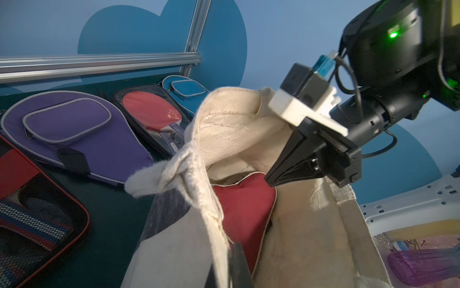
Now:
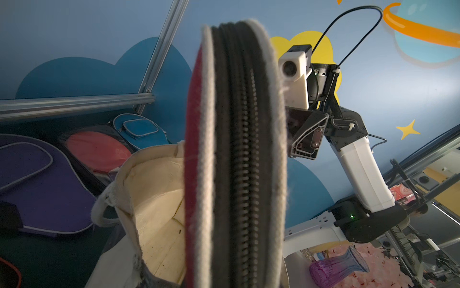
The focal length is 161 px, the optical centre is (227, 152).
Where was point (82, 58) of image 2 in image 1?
[128, 8]
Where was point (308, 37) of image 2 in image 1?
out of view
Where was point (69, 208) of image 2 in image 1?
[127, 161]
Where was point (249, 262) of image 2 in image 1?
moved
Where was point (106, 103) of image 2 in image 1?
[154, 62]
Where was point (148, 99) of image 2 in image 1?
[195, 58]
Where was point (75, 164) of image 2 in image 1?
[130, 121]
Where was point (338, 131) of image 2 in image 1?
moved
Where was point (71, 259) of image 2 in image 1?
[131, 209]
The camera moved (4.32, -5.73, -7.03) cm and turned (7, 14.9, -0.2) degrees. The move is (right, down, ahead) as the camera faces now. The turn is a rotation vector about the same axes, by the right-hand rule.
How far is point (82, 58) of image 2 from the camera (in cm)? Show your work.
Match in image 1: (128, 8)
Lens distortion: small, but non-square pixels can throw off triangulation
Depth ≈ 44.9 cm
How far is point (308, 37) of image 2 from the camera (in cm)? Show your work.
Match in image 1: out of view, so can't triangulate
Depth ≈ 53.0 cm
